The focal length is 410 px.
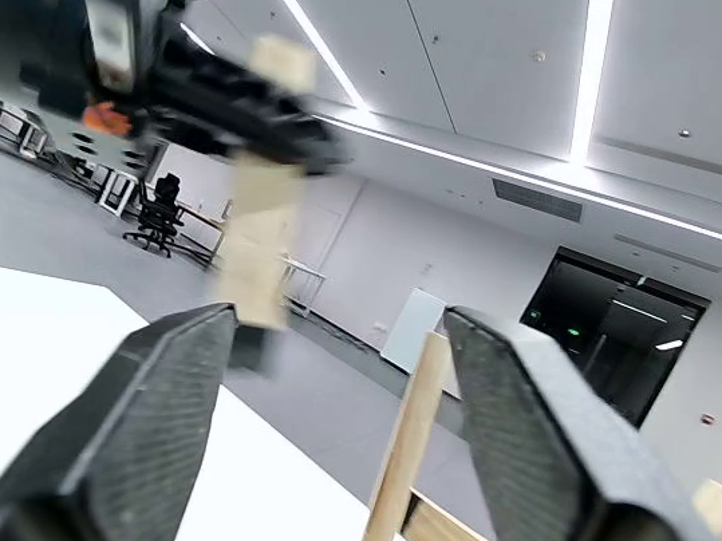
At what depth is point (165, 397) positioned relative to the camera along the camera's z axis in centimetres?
6.6

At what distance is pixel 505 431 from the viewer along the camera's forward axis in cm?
7.0

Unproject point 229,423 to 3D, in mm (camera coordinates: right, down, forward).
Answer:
(-163, 191, 492)

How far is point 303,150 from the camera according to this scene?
0.17 m

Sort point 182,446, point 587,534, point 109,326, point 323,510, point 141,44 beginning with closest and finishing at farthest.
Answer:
point 587,534
point 182,446
point 141,44
point 323,510
point 109,326

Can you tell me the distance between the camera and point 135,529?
0.186 ft

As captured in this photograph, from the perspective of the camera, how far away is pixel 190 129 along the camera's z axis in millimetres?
179

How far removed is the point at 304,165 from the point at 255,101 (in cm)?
3.1

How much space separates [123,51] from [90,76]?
0.02m

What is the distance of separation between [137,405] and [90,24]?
129 millimetres

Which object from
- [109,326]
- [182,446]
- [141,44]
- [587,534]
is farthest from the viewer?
[109,326]

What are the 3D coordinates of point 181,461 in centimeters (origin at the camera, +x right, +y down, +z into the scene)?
(-3.3, 3.5, 7.2)

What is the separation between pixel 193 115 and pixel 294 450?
455mm

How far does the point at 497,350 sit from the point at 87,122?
0.16m

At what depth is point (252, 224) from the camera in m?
0.16

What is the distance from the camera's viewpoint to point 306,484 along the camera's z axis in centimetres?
44.9

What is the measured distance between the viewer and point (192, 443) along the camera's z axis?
0.251ft

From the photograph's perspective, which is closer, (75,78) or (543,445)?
(543,445)

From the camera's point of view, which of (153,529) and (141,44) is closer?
(153,529)

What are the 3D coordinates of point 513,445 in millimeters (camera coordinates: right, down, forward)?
(25, 29, 67)

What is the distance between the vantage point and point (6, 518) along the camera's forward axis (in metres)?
0.04

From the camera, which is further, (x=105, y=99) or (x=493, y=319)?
(x=105, y=99)

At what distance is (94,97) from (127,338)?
110 millimetres
